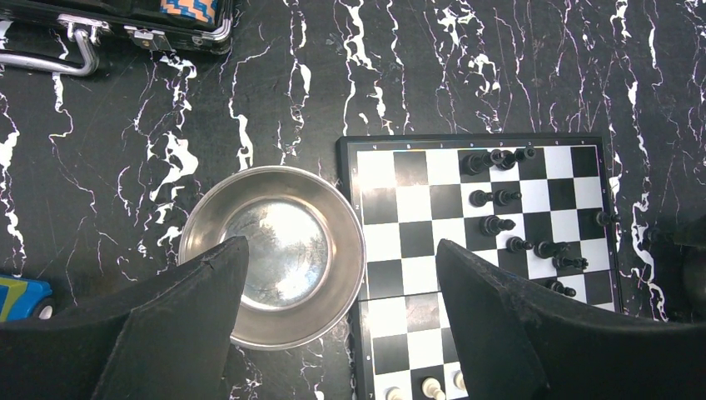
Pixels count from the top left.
In comparison with the black pawn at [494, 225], is the steel bowl at [273, 204] positioned left or right in the photo? Answer: left
Can you tell me whether the toy car is more than 400 mm from the gripper's fingertips in a straight line? Yes or no? Answer: no
If the steel bowl at [273, 204] had to go to where the board at [408, 187] is, what would the move be in the camera's left/right, up/down and forward/back directions? Measure in mm. Use signs: + is right and up and forward. Answer: (117, 15, 15)
If you start at the black pawn and move toward the toy car in the picture, do you go down or up? Answer: down
Does a forward translation of 200 mm leave the gripper's fingertips short of the point level with the black pawn? Yes or no? Answer: no
